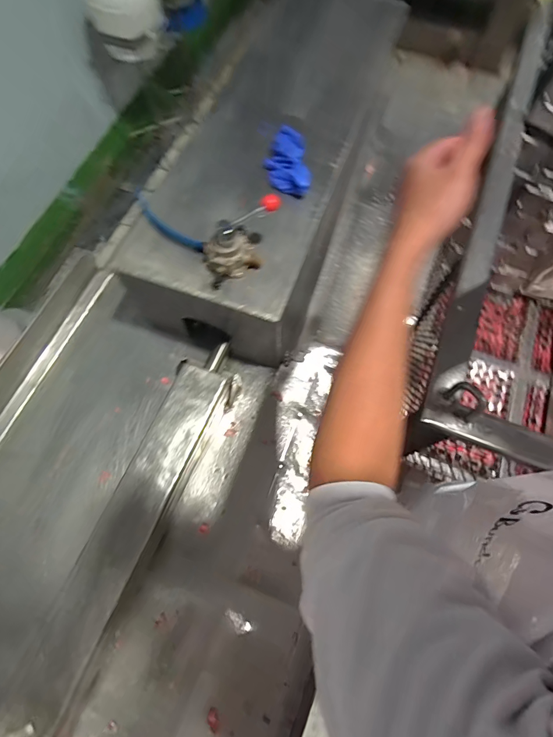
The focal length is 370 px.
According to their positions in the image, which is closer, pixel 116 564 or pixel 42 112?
pixel 116 564

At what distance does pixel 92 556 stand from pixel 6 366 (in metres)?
0.478

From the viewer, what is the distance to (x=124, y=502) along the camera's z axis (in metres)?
0.605

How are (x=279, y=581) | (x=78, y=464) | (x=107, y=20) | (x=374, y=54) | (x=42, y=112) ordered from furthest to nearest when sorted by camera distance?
(x=42, y=112), (x=107, y=20), (x=374, y=54), (x=78, y=464), (x=279, y=581)

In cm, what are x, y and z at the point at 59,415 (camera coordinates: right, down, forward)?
(-43.5, 9.4, 74.8)

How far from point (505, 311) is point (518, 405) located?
1.378ft

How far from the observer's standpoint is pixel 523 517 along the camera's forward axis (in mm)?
274

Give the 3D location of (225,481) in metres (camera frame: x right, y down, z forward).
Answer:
(-0.096, 0.214, 0.705)

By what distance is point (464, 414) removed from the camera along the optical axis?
71.2cm

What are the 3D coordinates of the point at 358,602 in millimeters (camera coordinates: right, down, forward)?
(44, 124, 198)

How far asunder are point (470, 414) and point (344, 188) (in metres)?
0.642

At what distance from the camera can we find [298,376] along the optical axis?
77.6 centimetres

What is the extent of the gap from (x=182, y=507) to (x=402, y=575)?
1.790 feet

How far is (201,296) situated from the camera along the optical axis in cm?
60.7

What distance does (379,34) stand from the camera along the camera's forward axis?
1017 mm

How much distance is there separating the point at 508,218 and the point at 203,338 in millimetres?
1091

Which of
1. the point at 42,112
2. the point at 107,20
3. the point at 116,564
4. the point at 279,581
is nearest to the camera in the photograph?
the point at 116,564

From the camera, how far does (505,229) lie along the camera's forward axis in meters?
1.289

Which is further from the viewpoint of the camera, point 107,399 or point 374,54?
point 374,54

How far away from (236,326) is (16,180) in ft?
6.308

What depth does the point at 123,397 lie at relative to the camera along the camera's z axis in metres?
0.760

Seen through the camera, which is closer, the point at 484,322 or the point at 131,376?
the point at 131,376

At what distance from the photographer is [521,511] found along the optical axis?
0.285 meters
